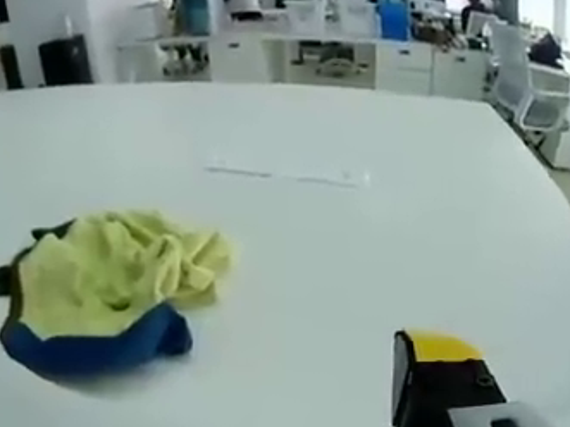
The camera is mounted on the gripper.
Input: Could you estimate how far the garment located at (x=111, y=286) is from the camera? Round it.
Output: Roughly 15 inches.
Input: How do the thin pale strip located at (x=285, y=173) and the tabletop located at (x=417, y=279) compare, which is closer to the camera?
Output: Looks like the tabletop.
Input: How much distance separates the camera from point (x=383, y=38)? Round it.
Output: The depth is 87 inches.
Input: I want to know how far point (x=383, y=38) is from the garment located at (x=111, y=286). Round it.
Output: About 93 inches.
